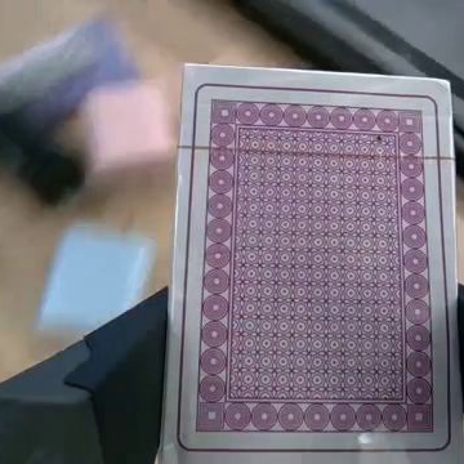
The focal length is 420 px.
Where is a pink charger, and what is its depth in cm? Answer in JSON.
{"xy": [125, 108], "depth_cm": 20.6}
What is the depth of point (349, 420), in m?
0.089
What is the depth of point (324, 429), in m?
0.089
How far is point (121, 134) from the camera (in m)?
0.201
